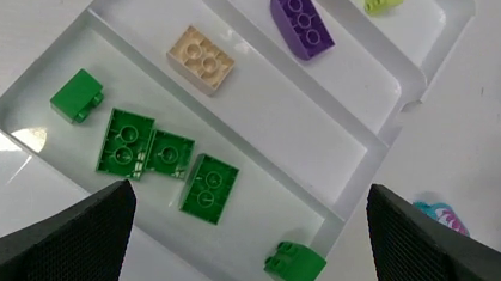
1. Looking from the camera, where would a wedge on the small green lego at (73, 102) stop it from drifting sideways into the small green brick at (212, 179), left or right?
Options: right | left
right
2. If this photo were rotated 90 degrees clockwise, would the purple brick at (301, 28) end up below or above the small green lego at (73, 102)?
Options: below | above
below
3. If a scanner read this picture from top to bottom, which of the small green brick at (212, 179) or the small green lego at (73, 102) would get scanned last?
Options: the small green lego | the small green brick
the small green brick
4. After swapping the positions of the purple brick at (301, 28) and the small green brick at (212, 179) in an editor, which side of the small green brick at (212, 179) is the purple brick at (301, 28) on, left or right?
Options: left | right
left
